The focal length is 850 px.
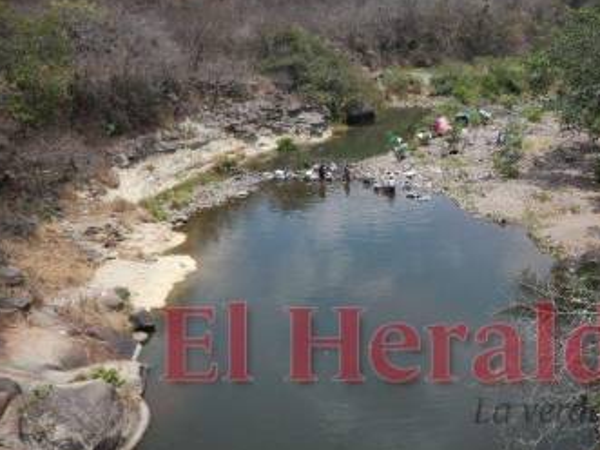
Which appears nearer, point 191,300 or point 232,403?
point 232,403

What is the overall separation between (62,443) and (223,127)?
22568 mm

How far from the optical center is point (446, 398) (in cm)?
1527

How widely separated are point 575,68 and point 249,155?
41.5 feet

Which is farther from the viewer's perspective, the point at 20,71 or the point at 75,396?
the point at 20,71

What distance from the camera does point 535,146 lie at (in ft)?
103

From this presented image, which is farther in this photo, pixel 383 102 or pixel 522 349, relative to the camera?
pixel 383 102

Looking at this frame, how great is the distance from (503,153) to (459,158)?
1.82 m

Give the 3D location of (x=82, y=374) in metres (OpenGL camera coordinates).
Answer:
(-3.85, -2.67, -15.52)

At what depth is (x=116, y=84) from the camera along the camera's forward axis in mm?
30376

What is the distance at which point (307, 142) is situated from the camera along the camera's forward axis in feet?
116

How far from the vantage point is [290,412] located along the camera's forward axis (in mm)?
15120

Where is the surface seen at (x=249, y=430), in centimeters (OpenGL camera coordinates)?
(-86, -351, -1461)

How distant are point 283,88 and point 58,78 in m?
14.3

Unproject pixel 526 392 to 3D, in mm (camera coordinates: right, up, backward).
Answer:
(3876, -2870, -14303)

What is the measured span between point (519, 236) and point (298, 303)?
7534 mm

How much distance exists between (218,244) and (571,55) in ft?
43.7

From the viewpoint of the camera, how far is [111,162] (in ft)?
93.9

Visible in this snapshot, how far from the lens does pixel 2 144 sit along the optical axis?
22.1 m

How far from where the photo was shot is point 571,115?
90.6ft

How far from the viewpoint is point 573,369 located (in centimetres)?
1144

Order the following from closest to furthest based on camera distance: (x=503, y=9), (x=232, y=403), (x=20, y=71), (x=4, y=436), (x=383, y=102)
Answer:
(x=4, y=436) → (x=232, y=403) → (x=20, y=71) → (x=383, y=102) → (x=503, y=9)

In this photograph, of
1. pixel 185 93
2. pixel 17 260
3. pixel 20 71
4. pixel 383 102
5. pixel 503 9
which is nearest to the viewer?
pixel 17 260
